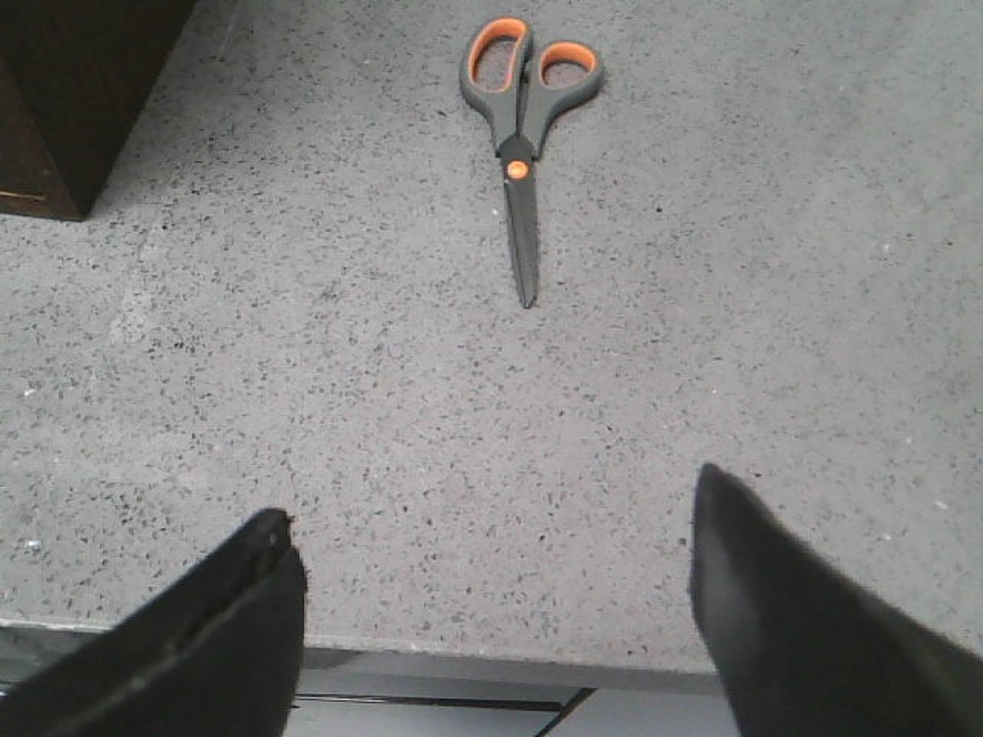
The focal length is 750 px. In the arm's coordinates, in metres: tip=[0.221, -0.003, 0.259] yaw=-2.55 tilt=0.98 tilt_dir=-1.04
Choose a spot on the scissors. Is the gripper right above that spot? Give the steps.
Scissors: pixel (519, 111)
Where the gripper would land: (470, 733)
Error right in the image ≈ 0.025 m
Error up in the image ≈ 0.296 m
Image right, in the arm's axes = (cos(yaw), sin(yaw)) = (cos(-2.55), sin(-2.55)) = (-0.830, -0.558)
Image up, in the arm's axes = (-sin(yaw), cos(yaw)) = (0.558, -0.830)
Move = error right × image right + error up × image up = 0.025 × (-0.830, -0.558) + 0.296 × (0.558, -0.830) = (0.144, -0.260) m
Target = tip + move = (0.221, -0.003) + (0.144, -0.260) = (0.365, -0.263) m
Length of the move = √(0.144² + (-0.260)²) = 0.297 m
Lined up (within 0.02 m)? 0.297 ≥ 0.02, so no
